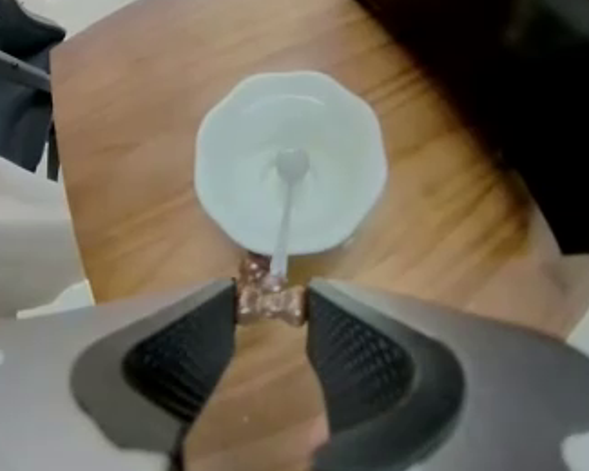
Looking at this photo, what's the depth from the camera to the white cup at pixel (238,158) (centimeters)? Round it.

15

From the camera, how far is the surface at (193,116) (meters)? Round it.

0.23

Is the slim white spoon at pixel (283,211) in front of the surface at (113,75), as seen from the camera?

yes

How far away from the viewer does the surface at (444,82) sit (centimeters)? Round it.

23

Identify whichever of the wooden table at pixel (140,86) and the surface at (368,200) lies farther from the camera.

wooden table at pixel (140,86)

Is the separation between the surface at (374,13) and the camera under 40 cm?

yes

